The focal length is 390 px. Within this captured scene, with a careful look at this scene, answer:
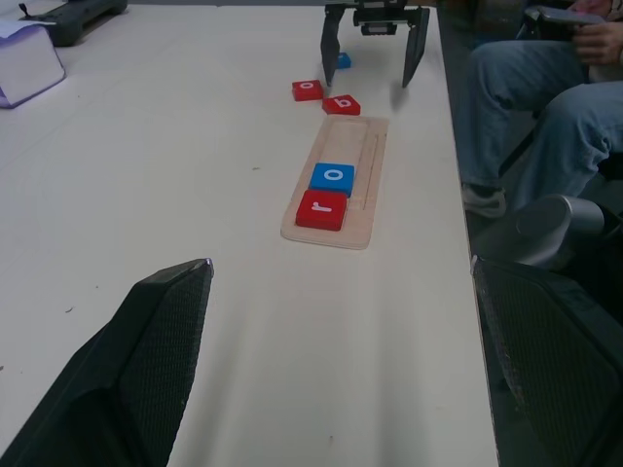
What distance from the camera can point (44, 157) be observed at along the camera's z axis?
0.335 metres

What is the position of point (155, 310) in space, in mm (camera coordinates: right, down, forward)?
(-29, 14, 70)

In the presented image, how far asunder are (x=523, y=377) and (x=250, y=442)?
12.5cm

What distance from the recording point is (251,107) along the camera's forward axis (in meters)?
0.388

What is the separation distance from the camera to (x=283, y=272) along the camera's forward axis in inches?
9.17

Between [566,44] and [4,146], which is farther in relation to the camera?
[566,44]

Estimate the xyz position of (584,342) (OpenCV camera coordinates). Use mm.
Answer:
(46, 18, 64)

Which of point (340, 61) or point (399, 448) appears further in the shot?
point (340, 61)

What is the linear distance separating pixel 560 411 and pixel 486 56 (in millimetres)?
1069

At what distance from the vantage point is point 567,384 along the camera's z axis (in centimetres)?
6.8

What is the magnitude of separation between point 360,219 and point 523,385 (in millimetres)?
189

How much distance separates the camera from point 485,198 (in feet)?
3.442

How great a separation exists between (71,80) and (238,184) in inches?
12.47

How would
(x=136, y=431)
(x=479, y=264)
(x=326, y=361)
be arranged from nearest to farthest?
(x=136, y=431) < (x=479, y=264) < (x=326, y=361)

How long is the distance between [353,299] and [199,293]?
136mm

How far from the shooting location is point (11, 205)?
0.285m

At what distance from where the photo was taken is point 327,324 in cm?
20.7

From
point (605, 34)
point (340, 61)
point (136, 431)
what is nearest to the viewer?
point (136, 431)

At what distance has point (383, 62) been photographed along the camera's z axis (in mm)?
461

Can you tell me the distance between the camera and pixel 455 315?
209 millimetres

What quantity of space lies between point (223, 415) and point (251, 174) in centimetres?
18.6

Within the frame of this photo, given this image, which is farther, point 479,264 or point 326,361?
point 326,361

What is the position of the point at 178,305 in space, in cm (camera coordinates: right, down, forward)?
(-2.8, 1.5, 8.0)
